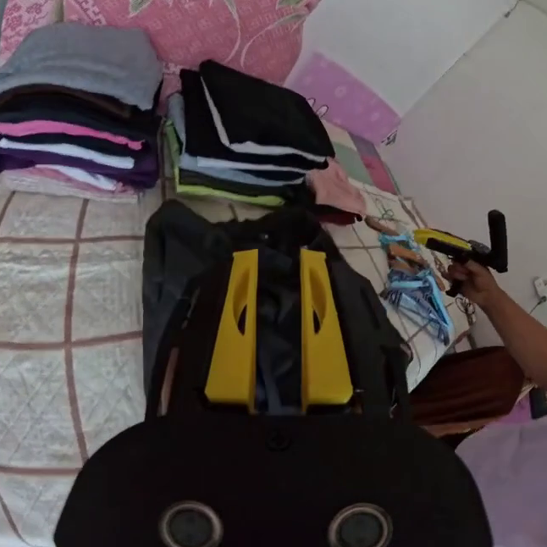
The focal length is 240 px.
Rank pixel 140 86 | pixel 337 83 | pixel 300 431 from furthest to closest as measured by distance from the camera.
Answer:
pixel 337 83 > pixel 140 86 > pixel 300 431

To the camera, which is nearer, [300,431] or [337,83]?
[300,431]

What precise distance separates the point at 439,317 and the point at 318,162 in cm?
96.7

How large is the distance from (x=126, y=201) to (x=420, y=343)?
116.0cm

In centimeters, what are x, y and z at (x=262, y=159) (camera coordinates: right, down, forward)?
(-2.6, -26.9, 52.3)

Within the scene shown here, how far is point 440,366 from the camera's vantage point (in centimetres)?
123.1

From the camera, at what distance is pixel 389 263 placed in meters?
1.040

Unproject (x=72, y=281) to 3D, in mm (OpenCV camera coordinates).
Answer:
(-391, 23, 363)

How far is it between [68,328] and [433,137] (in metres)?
2.486

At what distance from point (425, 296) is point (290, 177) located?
842 mm

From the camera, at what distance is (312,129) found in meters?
0.542

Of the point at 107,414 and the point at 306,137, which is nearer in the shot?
the point at 107,414

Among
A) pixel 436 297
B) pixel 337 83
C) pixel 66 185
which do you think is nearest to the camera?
pixel 66 185

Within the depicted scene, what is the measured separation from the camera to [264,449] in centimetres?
4.8

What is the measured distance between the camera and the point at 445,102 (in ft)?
4.478

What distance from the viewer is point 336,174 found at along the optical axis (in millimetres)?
956

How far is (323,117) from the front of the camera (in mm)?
1551

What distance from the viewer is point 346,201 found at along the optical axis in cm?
88.3

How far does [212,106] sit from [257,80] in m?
0.208

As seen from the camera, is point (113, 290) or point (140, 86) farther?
point (113, 290)

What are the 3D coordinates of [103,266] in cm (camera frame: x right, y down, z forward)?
(-34.8, -1.0, 41.3)

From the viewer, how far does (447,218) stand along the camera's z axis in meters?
1.619

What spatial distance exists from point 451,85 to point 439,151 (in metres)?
0.645
